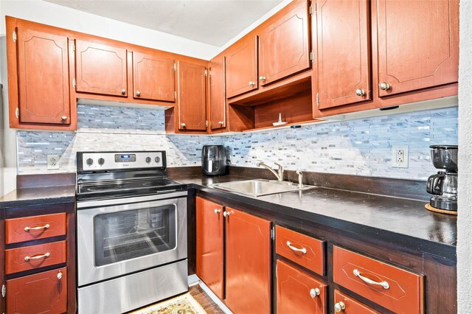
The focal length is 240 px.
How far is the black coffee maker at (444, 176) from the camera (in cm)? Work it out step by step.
Endpoints: (442, 144), (441, 211)
Actual size ≈ 27.1 cm
Apparent size = sqrt((442 - 441)^2 + (211 - 144)^2) = 67 px
Distance = focal length * actual size / apparent size = 240 * 27.1 / 67 = 97.1 cm
